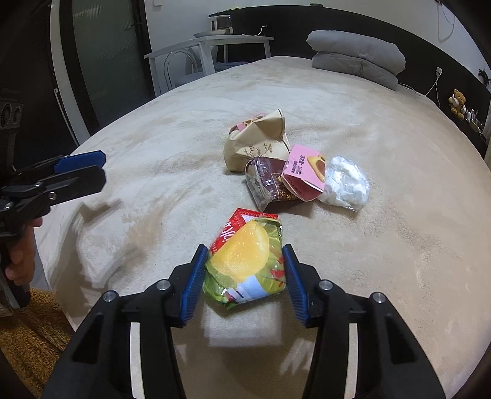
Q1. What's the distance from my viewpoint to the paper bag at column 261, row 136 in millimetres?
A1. approx. 213 millimeters

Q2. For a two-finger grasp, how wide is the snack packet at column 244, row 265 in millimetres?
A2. approx. 46 millimeters

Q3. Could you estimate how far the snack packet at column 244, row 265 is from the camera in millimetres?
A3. approx. 104 millimeters

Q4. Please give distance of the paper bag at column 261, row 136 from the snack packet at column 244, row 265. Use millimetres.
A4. approx. 160 millimeters

